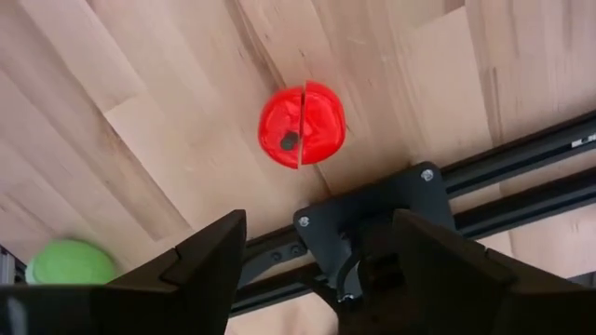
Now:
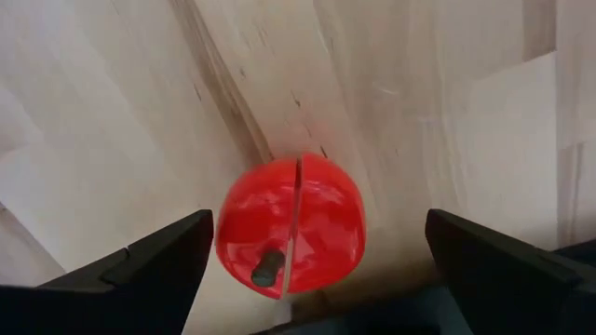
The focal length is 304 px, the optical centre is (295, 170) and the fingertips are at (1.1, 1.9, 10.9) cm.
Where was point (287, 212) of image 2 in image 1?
[297, 111]
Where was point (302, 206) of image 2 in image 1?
[306, 107]
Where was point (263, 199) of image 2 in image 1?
[283, 106]
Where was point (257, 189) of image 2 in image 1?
[279, 101]
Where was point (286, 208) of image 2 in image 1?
[297, 109]
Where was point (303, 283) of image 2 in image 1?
[310, 153]
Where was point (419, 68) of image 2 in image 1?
[377, 24]
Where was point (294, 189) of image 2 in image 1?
[301, 98]
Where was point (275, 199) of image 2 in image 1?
[290, 104]
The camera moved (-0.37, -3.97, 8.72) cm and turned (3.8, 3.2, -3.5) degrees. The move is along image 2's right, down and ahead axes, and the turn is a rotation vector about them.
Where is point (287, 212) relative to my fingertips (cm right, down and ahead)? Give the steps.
In image 1: (297, 111)
Lens distortion: small
Corrected for the turn = (297, 111) rotated by (-3.8, -3.2, 3.5) degrees = (283, 131)
Parallax in y = 131 - 212 = -81 px
Pixels from centre = 131 - 170 = -39 px
Depth = (focal length · move down - pixels from centre · move ahead) / parallax = (304 · (-3.97) - (-39) · 8.72) / (-81) = (-1206.88 - (-340.08)) / (-81) = -866.8 / (-81) = 10.7 cm
Right of the camera = (x - centre x) · depth / focal length = (287 - 295) · 10.7 / 304 = -0.3 cm
Down from the camera = (y - centre y) · depth / focal length = (212 - 170) · 10.7 / 304 = 1.5 cm
From the fingertips = (right, down, depth) - fingertips = (-0.3, 1.5, 10.7) - (1.1, 1.9, 10.9) = (-1.4, -0.4, -0.2) cm
Would the fingertips close on that exact spot? yes
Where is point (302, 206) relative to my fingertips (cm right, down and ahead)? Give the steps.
In image 1: (306, 107)
Lens distortion: small
Corrected for the turn = (306, 107) rotated by (-3.8, -3.2, 3.5) degrees = (292, 128)
Parallax in y = 128 - 206 = -78 px
Pixels from centre = 128 - 170 = -42 px
Depth = (focal length · move down - pixels from centre · move ahead) / parallax = (304 · (-3.97) - (-42) · 8.72) / (-78) = (-1206.88 - (-366.24)) / (-78) = -840.64 / (-78) = 10.8 cm
Right of the camera = (x - centre x) · depth / focal length = (302 - 295) · 10.8 / 304 = 0.2 cm
Down from the camera = (y - centre y) · depth / focal length = (206 - 170) · 10.8 / 304 = 1.3 cm
From the fingertips = (right, down, depth) - fingertips = (0.2, 1.3, 10.8) - (1.1, 1.9, 10.9) = (-0.9, -0.6, -0.1) cm
Would the fingertips close on that exact spot? yes
